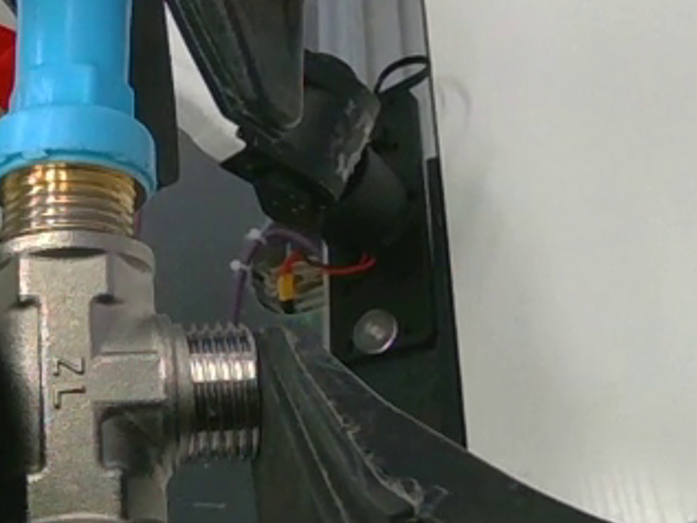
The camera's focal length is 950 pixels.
The spot at (x=9, y=146) has a depth from the camera of 14 cm.
The spot at (x=78, y=181) has a depth from the camera of 14 cm.
The spot at (x=484, y=453) has a depth from the camera of 55 cm.
